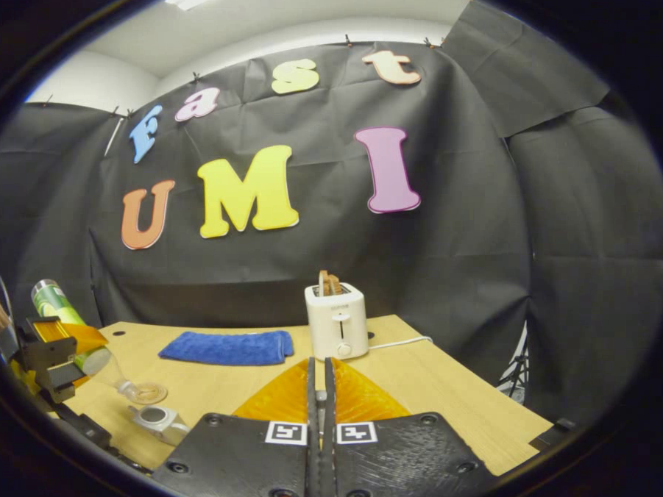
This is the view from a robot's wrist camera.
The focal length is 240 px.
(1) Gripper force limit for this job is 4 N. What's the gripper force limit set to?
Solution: The gripper force limit is 4 N.
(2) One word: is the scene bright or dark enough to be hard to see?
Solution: Bright
(3) Relative to the camera, is the point at 149,392 nearer than point 281,95? Write 1 for yes and 0 for no.
Solution: 1
(4) Identify the one closer to the camera: the blue towel at 228,347 or the wooden table at 438,404.
Solution: the wooden table
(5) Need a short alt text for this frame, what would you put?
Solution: Gripper facing a tabletop with colorful letters behind
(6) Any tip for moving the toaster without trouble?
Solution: Keep it upright and watch the cord so it doesn't snag.
(7) Would you say the white toaster at 336,319 lies more than 70 cm from where the camera is? Write 1 for yes and 0 for no.
Solution: 0
